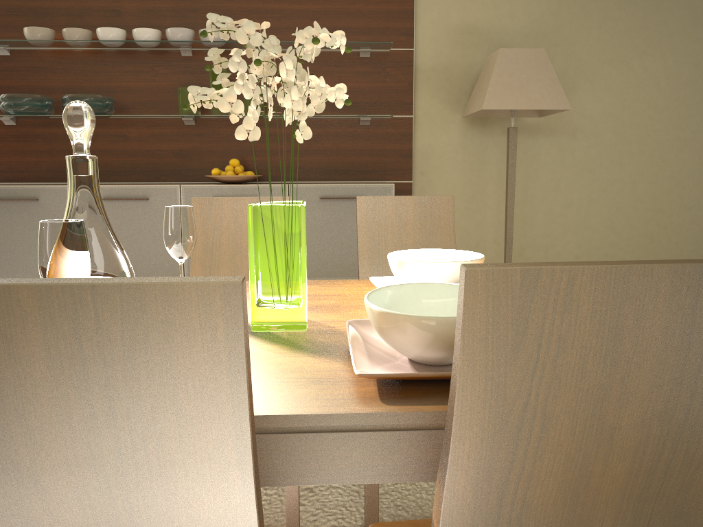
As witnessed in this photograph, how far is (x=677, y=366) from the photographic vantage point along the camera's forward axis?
0.59 m

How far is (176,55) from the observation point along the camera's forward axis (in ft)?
12.1

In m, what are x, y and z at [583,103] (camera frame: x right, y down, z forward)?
(1.48, -1.02, 3.90)

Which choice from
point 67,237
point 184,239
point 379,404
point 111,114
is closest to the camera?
point 379,404

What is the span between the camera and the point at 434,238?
218cm

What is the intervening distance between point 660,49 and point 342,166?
84.6 inches

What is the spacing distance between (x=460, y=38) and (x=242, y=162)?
156 cm

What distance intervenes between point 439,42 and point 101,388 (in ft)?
12.1

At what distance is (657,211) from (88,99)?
3598 millimetres

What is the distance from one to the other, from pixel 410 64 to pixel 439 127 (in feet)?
1.41

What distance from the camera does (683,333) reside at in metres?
0.58

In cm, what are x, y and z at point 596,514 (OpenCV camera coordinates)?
(27, 27, 67)

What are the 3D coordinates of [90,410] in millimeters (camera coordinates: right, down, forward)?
(-215, 122, 503)

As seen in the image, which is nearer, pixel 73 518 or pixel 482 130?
pixel 73 518

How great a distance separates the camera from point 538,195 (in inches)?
156

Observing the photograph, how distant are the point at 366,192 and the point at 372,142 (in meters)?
0.46

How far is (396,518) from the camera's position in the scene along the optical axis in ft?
6.42

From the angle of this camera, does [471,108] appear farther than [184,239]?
Yes

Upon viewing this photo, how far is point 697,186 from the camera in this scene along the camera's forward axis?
401 centimetres

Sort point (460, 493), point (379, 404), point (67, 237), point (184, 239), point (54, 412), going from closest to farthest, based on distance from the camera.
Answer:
1. point (54, 412)
2. point (460, 493)
3. point (379, 404)
4. point (67, 237)
5. point (184, 239)

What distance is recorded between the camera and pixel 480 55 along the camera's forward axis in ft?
12.5

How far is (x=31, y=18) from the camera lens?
3.63 m

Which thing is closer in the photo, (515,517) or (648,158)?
(515,517)
